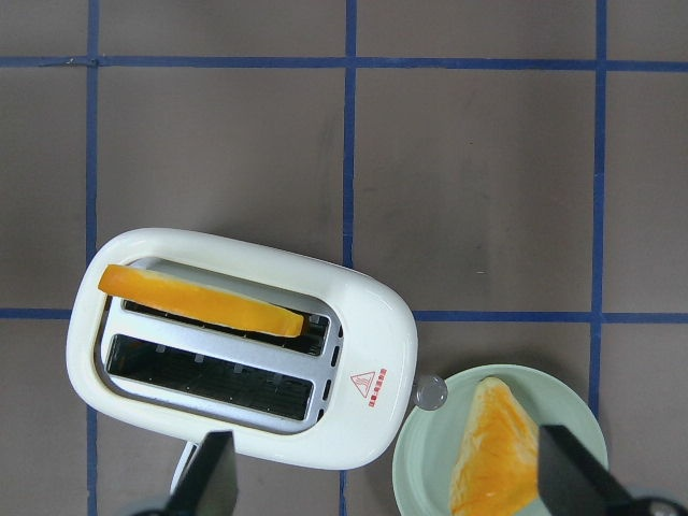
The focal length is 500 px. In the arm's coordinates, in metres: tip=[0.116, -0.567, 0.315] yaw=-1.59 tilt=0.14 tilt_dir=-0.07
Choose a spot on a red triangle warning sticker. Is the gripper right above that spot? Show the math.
Red triangle warning sticker: pixel (366, 381)
Where the gripper would land: (365, 357)
Gap right in the picture ~ 0.000 m
Gap up in the picture ~ -0.014 m
Picture right, in the arm's axes = (cos(yaw), sin(yaw)) = (cos(-1.59), sin(-1.59)) = (-0.019, -1.000)
Picture up, in the arm's axes = (-sin(yaw), cos(yaw)) = (1.000, -0.019)
Move = gap right * picture right + gap up * picture up = 0.000 * (-0.019, -1.000) + (-0.014) * (1.000, -0.019) = (-0.014, 0.000) m
Target = tip + move = (0.116, -0.567) + (-0.014, 0.000) = (0.102, -0.567) m
Distance to move = sqrt((-0.014)**2 + 0.000**2) = 0.014 m
Lined up (within 0.02 m)? 0.014 < 0.02, so yes
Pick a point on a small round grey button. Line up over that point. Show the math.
Small round grey button: pixel (429, 392)
Where the gripper would land: (365, 357)
Gap right in the picture ~ 0.044 m
Gap up in the picture ~ -0.028 m
Picture right, in the arm's axes = (cos(yaw), sin(yaw)) = (cos(-1.59), sin(-1.59)) = (-0.019, -1.000)
Picture up, in the arm's axes = (-sin(yaw), cos(yaw)) = (1.000, -0.019)
Move = gap right * picture right + gap up * picture up = 0.044 * (-0.019, -1.000) + (-0.028) * (1.000, -0.019) = (-0.029, -0.043) m
Target = tip + move = (0.116, -0.567) + (-0.029, -0.043) = (0.087, -0.610) m
Distance to move = sqrt((-0.029)**2 + (-0.043)**2) = 0.052 m
Lined up before moving (within 0.02 m)? 0.052 >= 0.02, so no
